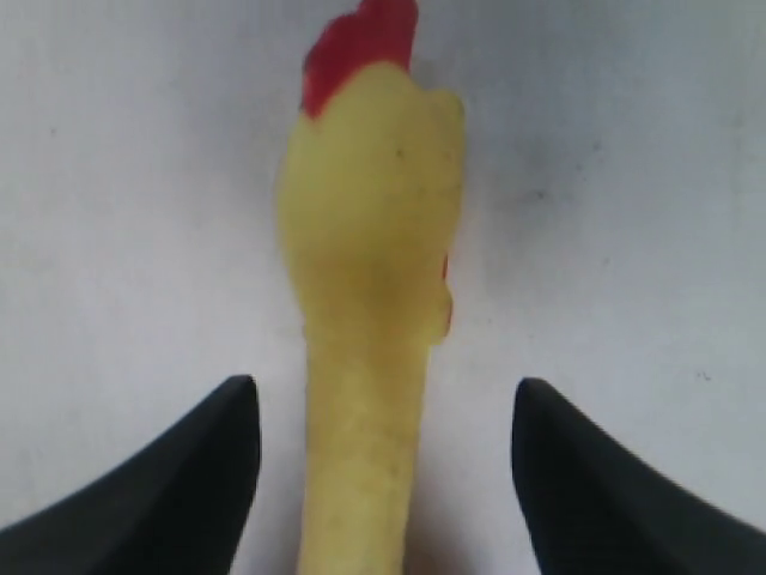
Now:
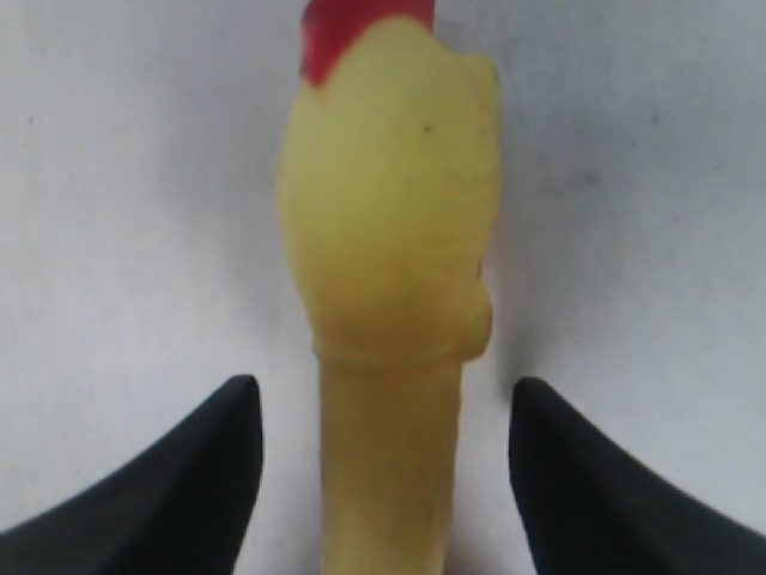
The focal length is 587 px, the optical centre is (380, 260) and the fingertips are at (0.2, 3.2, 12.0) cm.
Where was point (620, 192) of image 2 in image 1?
[565, 208]
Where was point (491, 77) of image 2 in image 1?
[456, 110]
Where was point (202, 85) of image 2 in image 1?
[211, 104]
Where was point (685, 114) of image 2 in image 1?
[622, 144]
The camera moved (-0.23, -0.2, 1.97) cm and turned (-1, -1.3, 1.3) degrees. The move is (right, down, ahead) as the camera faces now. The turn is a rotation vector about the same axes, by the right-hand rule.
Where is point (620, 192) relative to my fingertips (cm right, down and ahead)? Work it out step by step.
Same point in image 1: (565, 208)
Lens distortion: small
With the camera's turn undone = (565, 208) rotated by (1, 1.3, -1.3) degrees = (579, 193)
Shift in x = 579 - 620 = -41 px
Pixels from centre = 579 - 380 = 199 px
Depth = (focal length * move right - pixels from centre * move ahead) / shift = (587 * (-0.23) - 199 * 1.97) / (-41) = (-135.01 - 392.03) / (-41) = -527.04 / (-41) = 12.9 cm
Right of the camera = (x - centre x) * depth / focal length = (620 - 380) * 12.9 / 587 = 5.3 cm
Down from the camera = (y - centre y) * depth / focal length = (192 - 260) * 12.9 / 587 = -1.5 cm
Offset = (right, down, depth) - fingertips = (5.3, -1.5, 12.9) - (0.2, 3.2, 12.0) = (5.1, -4.7, 0.9) cm
Is that point where the fingertips would close? no
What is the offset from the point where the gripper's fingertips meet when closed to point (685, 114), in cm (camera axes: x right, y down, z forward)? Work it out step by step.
Same point in image 1: (622, 144)
Lens distortion: small
With the camera's turn undone = (622, 144) rotated by (1, 1.3, -1.3) degrees = (636, 126)
Shift in x = 636 - 685 = -49 px
Pixels from centre = 636 - 380 = 256 px
Depth = (focal length * move right - pixels from centre * move ahead) / shift = (587 * (-0.23) - 256 * 1.97) / (-49) = (-135.01 - 504.32) / (-49) = -639.33 / (-49) = 13.0 cm
Right of the camera ≈ 6.6 cm
Down from the camera ≈ -3.2 cm
Offset = (right, down, depth) - fingertips = (6.6, -3.2, 13.0) - (0.2, 3.2, 12.0) = (6.4, -6.4, 1.0) cm
Is that point where the fingertips would close? no
